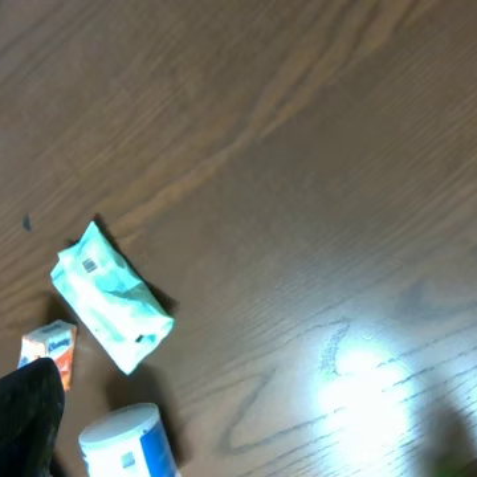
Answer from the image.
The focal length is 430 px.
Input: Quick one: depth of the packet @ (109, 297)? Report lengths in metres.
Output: The depth is 0.410 metres.
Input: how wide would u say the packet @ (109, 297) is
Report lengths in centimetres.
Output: That'd be about 7.2 centimetres.
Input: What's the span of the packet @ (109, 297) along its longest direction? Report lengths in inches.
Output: Around 5.1 inches, longest side.
